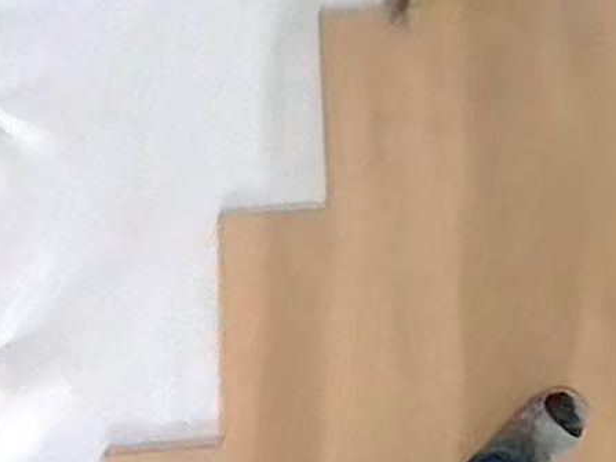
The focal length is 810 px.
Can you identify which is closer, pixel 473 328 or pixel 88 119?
pixel 473 328

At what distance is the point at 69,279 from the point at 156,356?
240 millimetres

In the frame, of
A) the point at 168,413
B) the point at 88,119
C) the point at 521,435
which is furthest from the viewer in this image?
the point at 88,119

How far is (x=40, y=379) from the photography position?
5.389 ft

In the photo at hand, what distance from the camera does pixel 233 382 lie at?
1.55 metres

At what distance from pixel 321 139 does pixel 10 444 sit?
810 mm

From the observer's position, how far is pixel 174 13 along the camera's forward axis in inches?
68.80

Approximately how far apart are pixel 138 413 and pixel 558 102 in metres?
1.02

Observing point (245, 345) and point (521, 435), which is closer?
point (521, 435)

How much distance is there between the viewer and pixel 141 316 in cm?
162.2

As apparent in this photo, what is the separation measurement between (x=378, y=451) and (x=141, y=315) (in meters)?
0.52

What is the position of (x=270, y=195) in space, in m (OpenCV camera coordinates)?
(-0.067, -0.069, 1.590)

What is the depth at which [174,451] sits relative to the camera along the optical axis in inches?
60.49

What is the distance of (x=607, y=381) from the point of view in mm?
1431

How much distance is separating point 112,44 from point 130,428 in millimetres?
761

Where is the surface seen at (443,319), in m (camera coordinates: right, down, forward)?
(0.262, 0.171, 1.561)

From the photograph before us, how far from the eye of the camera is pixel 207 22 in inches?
68.27

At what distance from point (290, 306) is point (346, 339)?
125mm

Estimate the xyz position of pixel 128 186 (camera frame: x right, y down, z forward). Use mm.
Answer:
(-345, -88, 1683)

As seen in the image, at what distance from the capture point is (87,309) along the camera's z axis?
5.427 ft

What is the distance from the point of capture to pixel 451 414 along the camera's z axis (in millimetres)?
1536

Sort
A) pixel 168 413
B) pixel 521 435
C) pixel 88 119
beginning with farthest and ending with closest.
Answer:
pixel 88 119, pixel 168 413, pixel 521 435

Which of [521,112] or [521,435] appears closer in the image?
[521,435]
